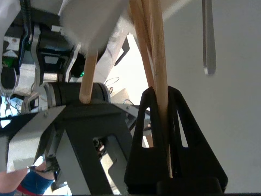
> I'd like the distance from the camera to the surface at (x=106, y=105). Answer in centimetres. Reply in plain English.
The camera is separated from the surface at (x=106, y=105) by 47.1 centimetres.
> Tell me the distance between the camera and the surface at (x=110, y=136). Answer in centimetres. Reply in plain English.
The z-distance from the camera to the surface at (x=110, y=136) is 42.7 centimetres.
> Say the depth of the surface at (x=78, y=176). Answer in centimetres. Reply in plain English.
Relative to the camera, the surface at (x=78, y=176) sits at a depth of 35.5 centimetres.
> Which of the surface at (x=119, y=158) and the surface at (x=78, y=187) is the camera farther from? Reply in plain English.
When the surface at (x=119, y=158) and the surface at (x=78, y=187) are compared by camera distance, the farther is the surface at (x=119, y=158).
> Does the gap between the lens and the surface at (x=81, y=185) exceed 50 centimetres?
No
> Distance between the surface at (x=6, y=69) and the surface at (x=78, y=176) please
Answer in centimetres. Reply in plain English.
The vector from the surface at (x=6, y=69) to the surface at (x=78, y=176) has a length of 25.5 centimetres.
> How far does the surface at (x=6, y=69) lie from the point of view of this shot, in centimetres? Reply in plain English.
From the viewpoint of this photo, the surface at (x=6, y=69) is 36.8 centimetres away.
